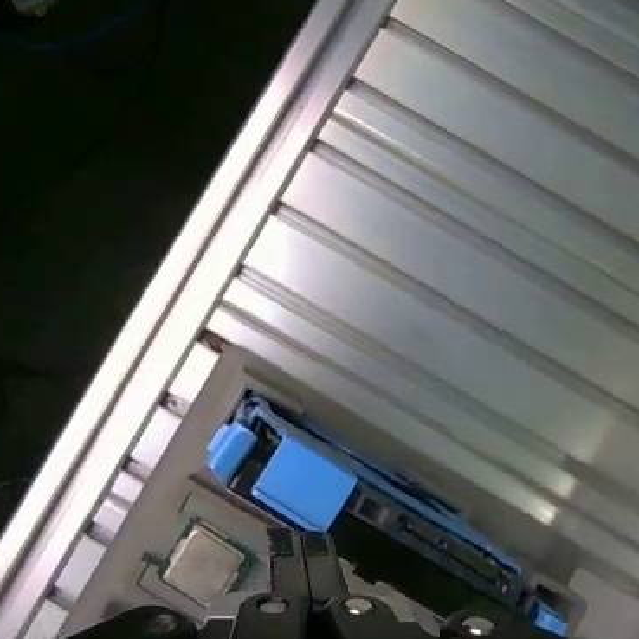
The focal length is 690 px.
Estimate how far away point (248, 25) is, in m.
1.215
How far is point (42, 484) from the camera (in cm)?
36.5
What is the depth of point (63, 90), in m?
1.205
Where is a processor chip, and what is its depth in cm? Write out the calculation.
Position in the image: (205, 563)
Opposite edges: (174, 547), (232, 584)
Apparent size = sqrt((232 - 174)^2 + (584 - 547)^2) = 69 px
True size ≈ 3.5 cm
Distance from the camera = focal length * true size / apparent size = 690 * 3.5 / 69 = 35.0 cm
